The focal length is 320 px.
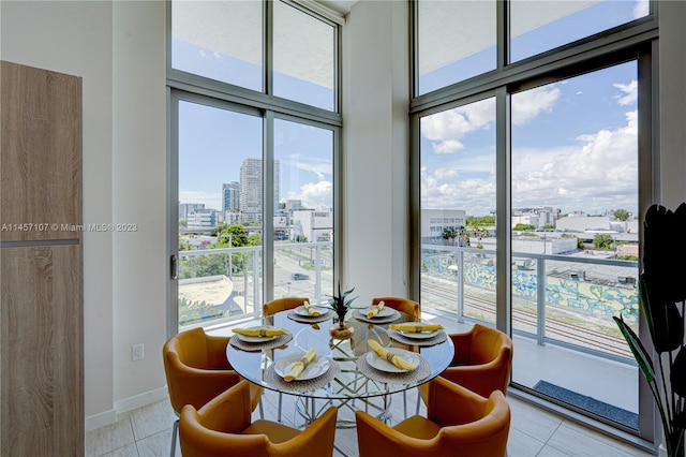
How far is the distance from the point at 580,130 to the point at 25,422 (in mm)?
4095

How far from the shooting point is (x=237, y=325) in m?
3.28

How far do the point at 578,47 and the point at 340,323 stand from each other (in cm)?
266

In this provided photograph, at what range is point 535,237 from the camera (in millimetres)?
2684

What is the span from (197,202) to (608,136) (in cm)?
339

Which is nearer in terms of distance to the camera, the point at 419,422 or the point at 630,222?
the point at 419,422

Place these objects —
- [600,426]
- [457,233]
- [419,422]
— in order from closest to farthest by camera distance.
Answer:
1. [419,422]
2. [600,426]
3. [457,233]

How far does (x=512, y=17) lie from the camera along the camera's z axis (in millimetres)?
2820

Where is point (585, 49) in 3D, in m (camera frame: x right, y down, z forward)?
(1.78, -1.31, 2.33)

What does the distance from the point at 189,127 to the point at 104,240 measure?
1240 mm

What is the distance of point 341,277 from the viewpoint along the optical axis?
4.11m

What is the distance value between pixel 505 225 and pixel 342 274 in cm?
204

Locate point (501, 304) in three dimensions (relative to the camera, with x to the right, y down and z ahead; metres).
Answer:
(1.41, 0.68, 2.84)

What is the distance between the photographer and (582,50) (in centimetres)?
235

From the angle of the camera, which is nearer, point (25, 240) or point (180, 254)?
point (25, 240)

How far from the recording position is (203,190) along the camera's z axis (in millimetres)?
3041

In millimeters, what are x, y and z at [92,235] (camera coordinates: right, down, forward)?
(-1839, 51, 2338)

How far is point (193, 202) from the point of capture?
2979mm

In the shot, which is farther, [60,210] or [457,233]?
[457,233]

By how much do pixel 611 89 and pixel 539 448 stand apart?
254cm

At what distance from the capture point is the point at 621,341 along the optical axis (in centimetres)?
232

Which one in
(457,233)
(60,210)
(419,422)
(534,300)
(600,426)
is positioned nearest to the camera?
(419,422)

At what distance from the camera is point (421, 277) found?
3.61 metres
